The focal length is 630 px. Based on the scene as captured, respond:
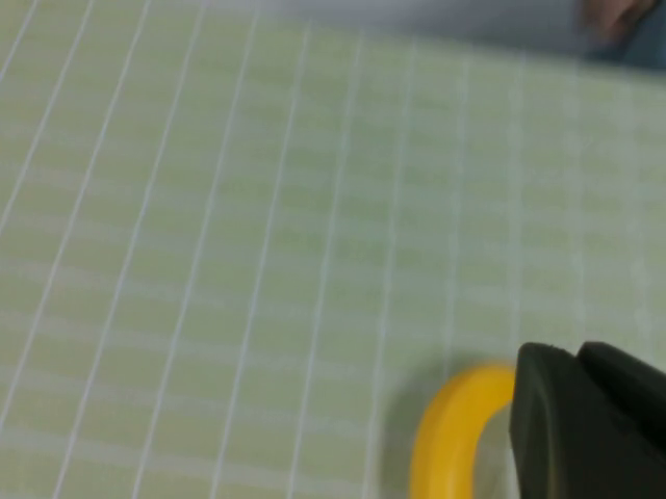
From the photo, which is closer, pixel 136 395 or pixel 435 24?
pixel 136 395

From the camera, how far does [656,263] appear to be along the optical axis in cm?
49.7

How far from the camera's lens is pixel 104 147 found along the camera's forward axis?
513mm

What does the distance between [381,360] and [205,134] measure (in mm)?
236

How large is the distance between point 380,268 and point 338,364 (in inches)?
3.23

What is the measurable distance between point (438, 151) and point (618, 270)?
0.559 feet

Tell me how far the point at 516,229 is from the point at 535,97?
140 mm

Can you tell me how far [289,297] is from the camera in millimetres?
467

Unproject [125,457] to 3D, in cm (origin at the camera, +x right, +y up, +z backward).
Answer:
(-13.3, -12.7, -41.6)

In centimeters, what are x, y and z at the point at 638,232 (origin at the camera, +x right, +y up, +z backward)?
(24.7, 2.5, -50.9)

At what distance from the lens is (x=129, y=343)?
44.6cm

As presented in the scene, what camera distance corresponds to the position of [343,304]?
0.47 metres

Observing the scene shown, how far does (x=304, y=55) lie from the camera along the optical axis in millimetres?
568

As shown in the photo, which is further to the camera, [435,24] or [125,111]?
[435,24]

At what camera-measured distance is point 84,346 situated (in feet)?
1.46

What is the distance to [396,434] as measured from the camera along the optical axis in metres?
0.43

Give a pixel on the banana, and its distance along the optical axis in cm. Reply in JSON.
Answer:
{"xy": [447, 438], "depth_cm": 38.8}
